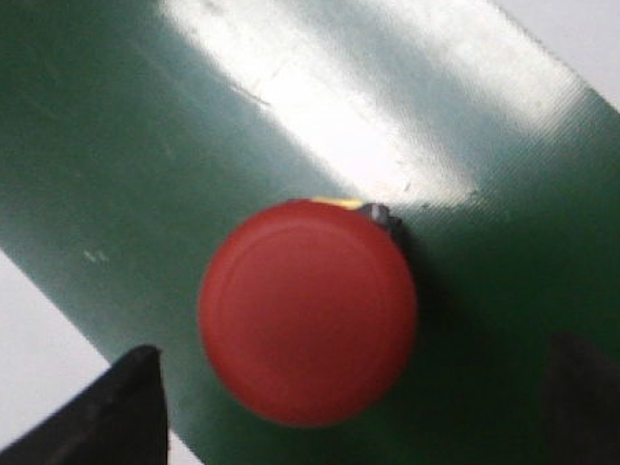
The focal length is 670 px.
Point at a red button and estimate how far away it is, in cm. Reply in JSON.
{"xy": [306, 299], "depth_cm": 11.8}
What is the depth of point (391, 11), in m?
0.19
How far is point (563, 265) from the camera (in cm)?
18.1
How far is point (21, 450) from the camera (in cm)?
8.2
